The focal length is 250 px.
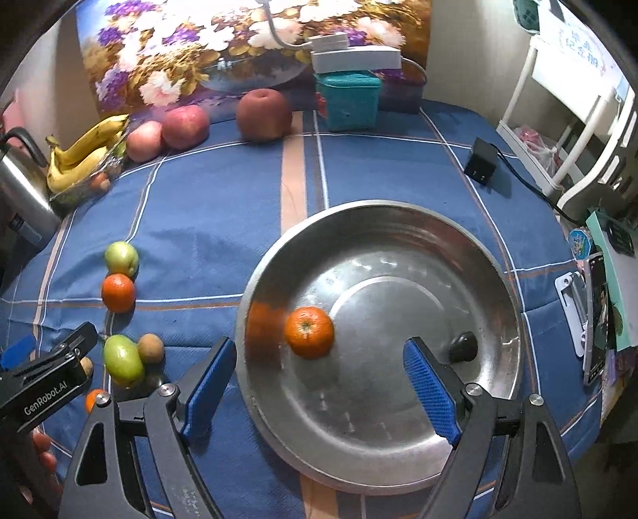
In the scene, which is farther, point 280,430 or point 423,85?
point 423,85

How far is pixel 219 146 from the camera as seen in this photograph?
292mm

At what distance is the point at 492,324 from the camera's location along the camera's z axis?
0.581 feet

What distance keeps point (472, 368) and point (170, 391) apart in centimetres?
21.7

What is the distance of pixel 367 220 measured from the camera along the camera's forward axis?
0.684 ft

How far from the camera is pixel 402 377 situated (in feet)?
0.569

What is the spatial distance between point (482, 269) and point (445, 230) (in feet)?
0.165

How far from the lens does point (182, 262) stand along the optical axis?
215 mm

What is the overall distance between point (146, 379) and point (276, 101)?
0.333 metres

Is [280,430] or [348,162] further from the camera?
[348,162]

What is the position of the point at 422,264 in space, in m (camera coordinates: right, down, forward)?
(0.097, -0.009, 0.212)

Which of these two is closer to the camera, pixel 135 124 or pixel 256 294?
pixel 256 294

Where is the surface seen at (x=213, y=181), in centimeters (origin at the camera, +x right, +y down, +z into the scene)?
(-12.5, -11.1, 25.9)

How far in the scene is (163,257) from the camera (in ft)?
0.716

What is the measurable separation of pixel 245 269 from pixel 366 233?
111mm

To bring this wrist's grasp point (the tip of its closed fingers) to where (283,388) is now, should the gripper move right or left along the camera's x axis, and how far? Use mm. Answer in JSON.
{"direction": "left", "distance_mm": 26}

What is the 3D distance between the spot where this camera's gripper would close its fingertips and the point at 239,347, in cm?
6.0

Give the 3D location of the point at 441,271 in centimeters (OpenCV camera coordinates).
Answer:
(11.5, -0.3, 20.8)

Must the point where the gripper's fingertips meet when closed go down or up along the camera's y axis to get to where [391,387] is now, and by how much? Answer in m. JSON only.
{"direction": "down", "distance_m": 0.052}

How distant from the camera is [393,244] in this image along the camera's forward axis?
217 millimetres

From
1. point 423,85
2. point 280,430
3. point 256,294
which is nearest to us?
point 280,430

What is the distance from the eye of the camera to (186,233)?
22.8cm

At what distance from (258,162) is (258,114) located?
6.5 centimetres

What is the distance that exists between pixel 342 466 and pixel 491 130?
59.0cm

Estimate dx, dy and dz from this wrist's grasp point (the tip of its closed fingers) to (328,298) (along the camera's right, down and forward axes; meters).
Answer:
(0.008, -0.017, 0.073)

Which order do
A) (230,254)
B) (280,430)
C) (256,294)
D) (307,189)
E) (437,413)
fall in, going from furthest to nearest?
(307,189) → (230,254) → (256,294) → (280,430) → (437,413)

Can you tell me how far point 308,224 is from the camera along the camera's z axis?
7.64 inches
